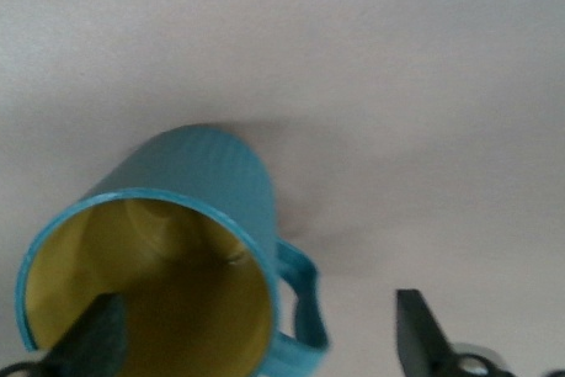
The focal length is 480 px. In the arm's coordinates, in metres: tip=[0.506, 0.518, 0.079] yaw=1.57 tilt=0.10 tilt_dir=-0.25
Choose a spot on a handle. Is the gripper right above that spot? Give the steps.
Handle: at (296, 356)
Spot straight below the gripper: (261, 301)
Offset right in the image ≈ 0.012 m
Offset up in the image ≈ -0.016 m
Image right, in the arm's axes = (cos(yaw), sin(yaw)) = (cos(1.57), sin(1.57)) = (0.001, 1.000)
Image up, in the arm's axes = (-sin(yaw), cos(yaw)) = (-1.000, 0.001)
Move = offset right · image right + offset up · image up = 0.012 · (0.001, 1.000) + (-0.016) · (-1.000, 0.001) = (0.016, 0.012) m
Target = tip + move = (0.506, 0.518) + (0.016, 0.012) = (0.522, 0.530) m
Distance to move = √(0.016² + 0.012²) = 0.02000 m
Lined up (within 0.02 m)? 0.02000 ≥ 0.02, so no
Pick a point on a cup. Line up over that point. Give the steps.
Cup: at (175, 235)
Spot straight below the gripper: (261, 301)
Offset right in the image ≈ -0.046 m
Offset up in the image ≈ -0.004 m
Image right, in the arm's axes = (cos(yaw), sin(yaw)) = (cos(1.57), sin(1.57)) = (0.001, 1.000)
Image up, in the arm's axes = (-sin(yaw), cos(yaw)) = (-1.000, 0.001)
Move = offset right · image right + offset up · image up = -0.046 · (0.001, 1.000) + (-0.004) · (-1.000, 0.001) = (0.004, -0.046) m
Target = tip + move = (0.506, 0.518) + (0.004, -0.046) = (0.510, 0.472) m
Distance to move = √(0.004² + (-0.046)²) = 0.046 m
Lined up before moving (within 0.02 m)? 0.046 ≥ 0.02, so no
